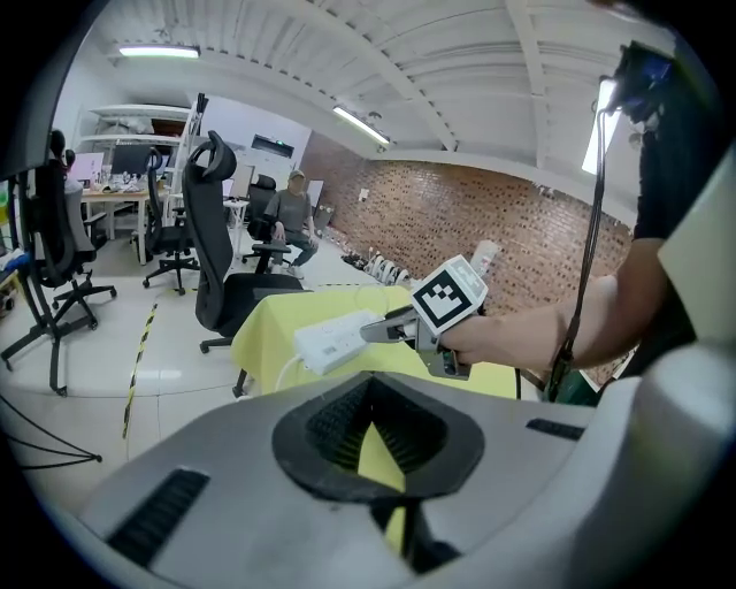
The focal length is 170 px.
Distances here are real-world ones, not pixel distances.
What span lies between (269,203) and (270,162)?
8.710 feet

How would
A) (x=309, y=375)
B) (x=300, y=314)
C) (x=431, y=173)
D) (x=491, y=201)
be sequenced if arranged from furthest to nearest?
(x=431, y=173) → (x=491, y=201) → (x=300, y=314) → (x=309, y=375)

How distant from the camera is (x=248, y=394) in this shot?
76.6 centimetres

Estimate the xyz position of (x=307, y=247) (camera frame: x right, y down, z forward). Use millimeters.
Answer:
(-724, -489, 1980)

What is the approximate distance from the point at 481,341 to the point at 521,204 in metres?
2.842

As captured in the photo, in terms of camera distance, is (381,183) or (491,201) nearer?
(491,201)

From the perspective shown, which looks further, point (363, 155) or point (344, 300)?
point (363, 155)

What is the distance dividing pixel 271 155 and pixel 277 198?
2715mm

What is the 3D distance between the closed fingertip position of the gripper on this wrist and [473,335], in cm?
13.5

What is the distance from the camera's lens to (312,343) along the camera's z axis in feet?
0.905

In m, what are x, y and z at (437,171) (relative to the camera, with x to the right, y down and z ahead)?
(1.243, -2.103, 2.656)

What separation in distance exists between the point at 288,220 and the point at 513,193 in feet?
9.944

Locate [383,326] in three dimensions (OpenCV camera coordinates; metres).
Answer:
(0.023, 0.057, 0.262)

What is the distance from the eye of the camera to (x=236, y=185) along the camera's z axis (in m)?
2.960

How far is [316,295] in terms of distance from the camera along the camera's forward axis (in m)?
0.483

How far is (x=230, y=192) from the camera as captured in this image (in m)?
1.504

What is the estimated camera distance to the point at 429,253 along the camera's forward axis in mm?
2859

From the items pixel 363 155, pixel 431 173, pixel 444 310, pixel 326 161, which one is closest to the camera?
pixel 444 310

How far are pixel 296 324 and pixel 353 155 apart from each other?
5504mm

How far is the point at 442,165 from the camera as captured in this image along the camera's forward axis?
101.41 inches

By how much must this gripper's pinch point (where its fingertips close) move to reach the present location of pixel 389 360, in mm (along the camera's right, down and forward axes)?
(35, 96, 233)

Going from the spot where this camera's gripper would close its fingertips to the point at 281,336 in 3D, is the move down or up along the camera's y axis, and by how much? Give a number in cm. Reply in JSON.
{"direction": "down", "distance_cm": 4.2}

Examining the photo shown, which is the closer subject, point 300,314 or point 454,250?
point 300,314

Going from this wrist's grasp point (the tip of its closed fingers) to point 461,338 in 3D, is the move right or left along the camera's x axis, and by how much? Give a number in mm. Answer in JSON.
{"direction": "right", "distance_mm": 103}

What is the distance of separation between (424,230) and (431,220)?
21.6cm

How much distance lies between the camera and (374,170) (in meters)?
3.702

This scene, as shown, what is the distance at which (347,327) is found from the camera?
351 millimetres
